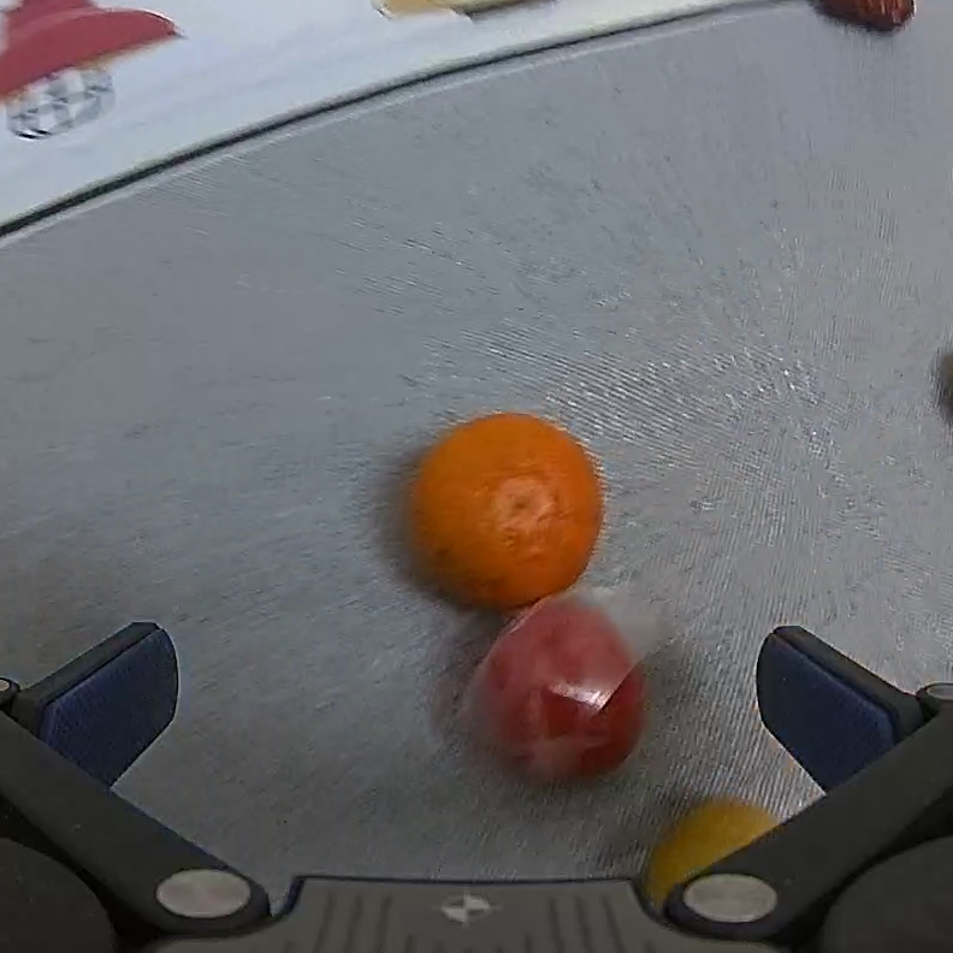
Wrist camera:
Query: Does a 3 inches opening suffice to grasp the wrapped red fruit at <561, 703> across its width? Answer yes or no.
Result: yes
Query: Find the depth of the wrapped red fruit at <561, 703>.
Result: ~5.8 inches
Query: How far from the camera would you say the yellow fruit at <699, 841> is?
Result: ~5.6 inches
